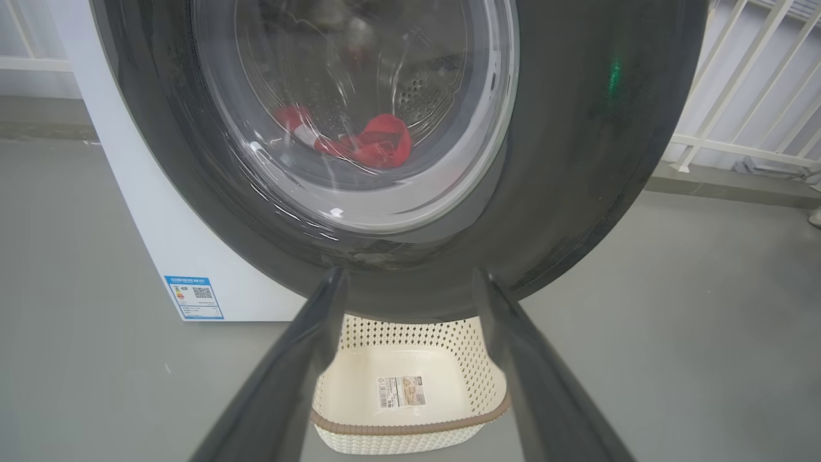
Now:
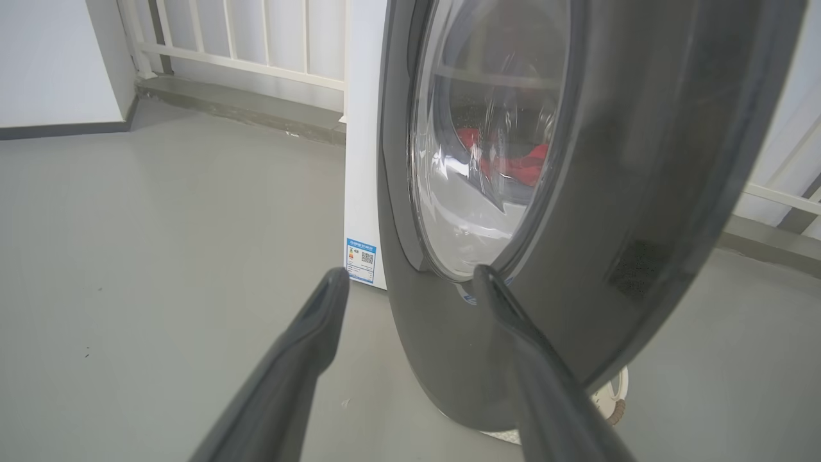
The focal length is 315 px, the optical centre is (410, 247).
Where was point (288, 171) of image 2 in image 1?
[90, 194]
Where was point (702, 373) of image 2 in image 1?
[579, 305]
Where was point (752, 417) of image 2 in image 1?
[625, 333]
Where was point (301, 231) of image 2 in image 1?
[115, 274]
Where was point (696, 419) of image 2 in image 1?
[581, 354]
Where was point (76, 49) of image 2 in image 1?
out of view
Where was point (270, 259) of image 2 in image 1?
[70, 327]
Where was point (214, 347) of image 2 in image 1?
out of view
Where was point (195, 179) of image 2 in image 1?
out of view
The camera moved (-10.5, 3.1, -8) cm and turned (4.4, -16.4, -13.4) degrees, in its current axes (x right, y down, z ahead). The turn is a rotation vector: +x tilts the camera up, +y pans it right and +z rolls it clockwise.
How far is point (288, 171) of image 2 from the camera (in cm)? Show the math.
Match in image 1: (90, 194)
Lens distortion: too large to triangulate
Depth: about 101.2 cm
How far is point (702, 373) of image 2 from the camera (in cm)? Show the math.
Match in image 1: (579, 305)
Lens distortion: too large to triangulate
Depth: about 72.9 cm
